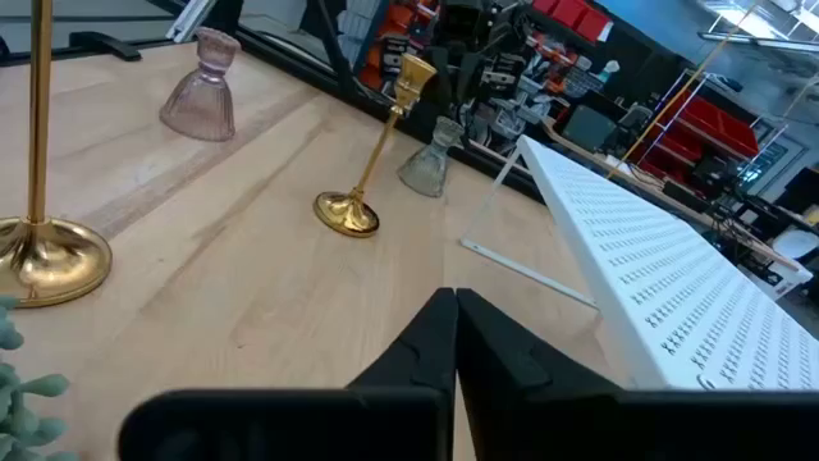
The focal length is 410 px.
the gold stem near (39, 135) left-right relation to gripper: left
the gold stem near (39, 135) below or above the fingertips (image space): above
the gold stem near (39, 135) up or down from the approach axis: up
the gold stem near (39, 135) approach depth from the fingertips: 0.100 m
